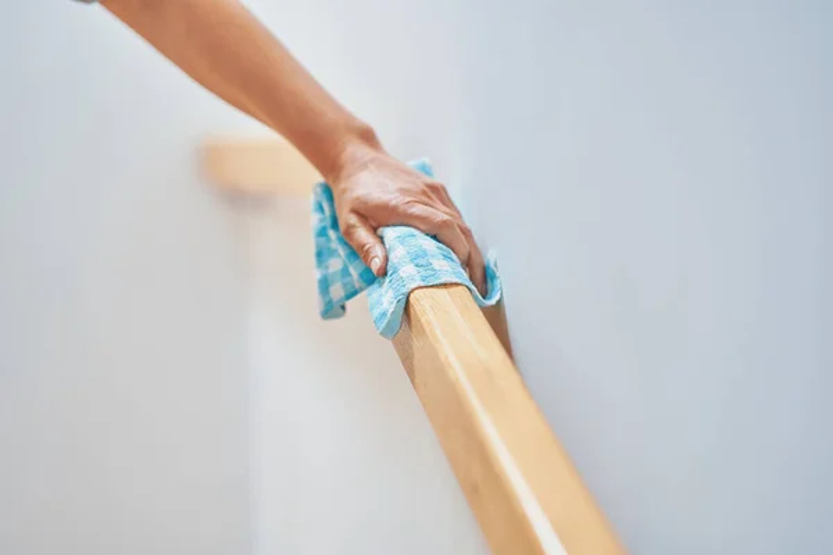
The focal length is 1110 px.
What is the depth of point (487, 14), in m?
1.093
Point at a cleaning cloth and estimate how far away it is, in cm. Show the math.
Position in the image: (401, 267)
Endpoints: (315, 253), (500, 287)
Size in the image = √((500 - 315)² + (287 - 253)²) = 188 px
Real size ≈ 18.0 cm
Distance = focal length × real size / size in the image = 1110 × 18.0 / 188 = 106.3 cm
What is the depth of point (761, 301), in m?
0.760
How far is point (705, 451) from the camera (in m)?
0.809
